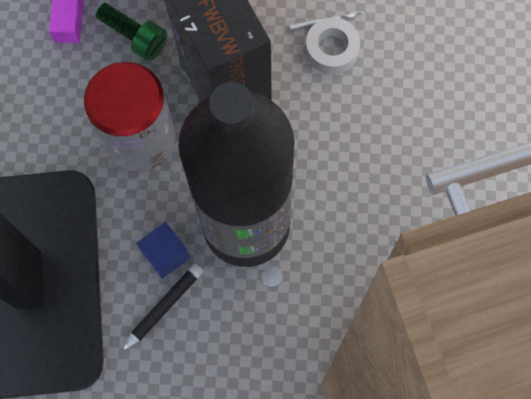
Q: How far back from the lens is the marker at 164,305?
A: Approximately 87.2 cm.
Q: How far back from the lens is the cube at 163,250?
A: Approximately 86.4 cm.
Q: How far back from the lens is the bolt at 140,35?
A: Approximately 92.8 cm.
